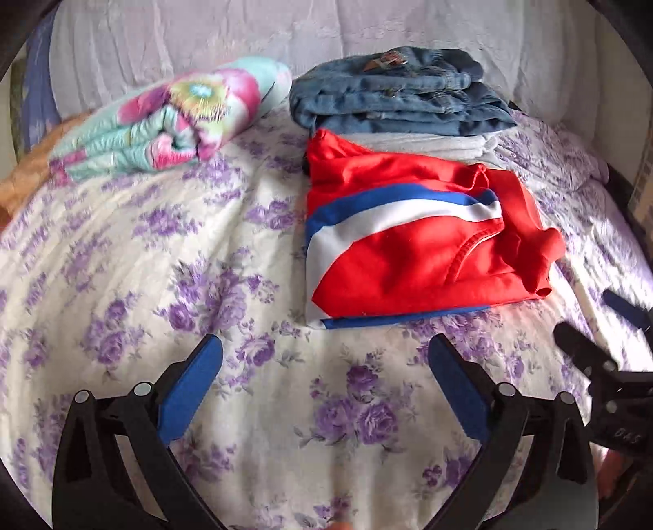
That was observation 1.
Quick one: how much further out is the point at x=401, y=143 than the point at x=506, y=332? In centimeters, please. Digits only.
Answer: 8.1
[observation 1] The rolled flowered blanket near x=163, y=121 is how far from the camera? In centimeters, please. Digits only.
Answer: 21.4
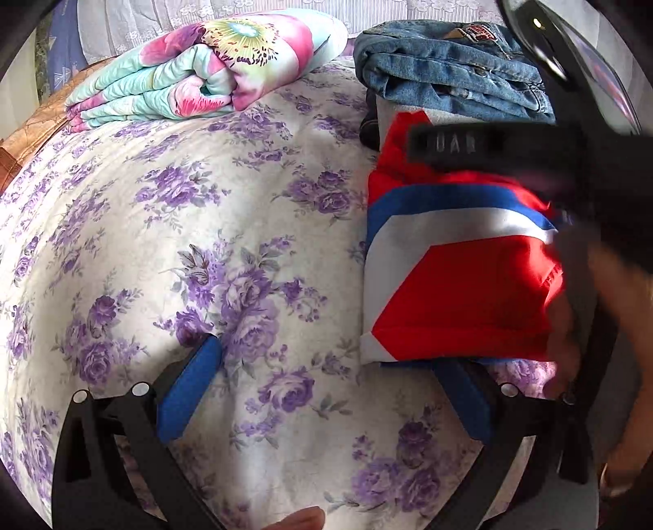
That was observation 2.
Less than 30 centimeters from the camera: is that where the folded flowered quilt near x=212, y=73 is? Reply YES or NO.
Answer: YES
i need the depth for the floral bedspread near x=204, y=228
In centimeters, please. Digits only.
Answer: 12.1
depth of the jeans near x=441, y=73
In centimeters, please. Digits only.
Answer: 12.2
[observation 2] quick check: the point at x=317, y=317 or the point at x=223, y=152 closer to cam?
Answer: point at x=317, y=317
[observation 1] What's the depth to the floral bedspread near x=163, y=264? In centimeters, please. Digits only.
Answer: 14.6
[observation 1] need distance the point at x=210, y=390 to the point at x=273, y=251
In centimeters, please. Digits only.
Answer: 10.2
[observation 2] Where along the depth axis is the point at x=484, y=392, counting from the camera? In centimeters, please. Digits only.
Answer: 6.4
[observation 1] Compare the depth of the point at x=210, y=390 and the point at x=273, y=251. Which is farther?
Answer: point at x=273, y=251
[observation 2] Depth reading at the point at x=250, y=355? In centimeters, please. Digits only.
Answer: 9.6
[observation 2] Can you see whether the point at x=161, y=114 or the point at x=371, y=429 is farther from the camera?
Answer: point at x=161, y=114
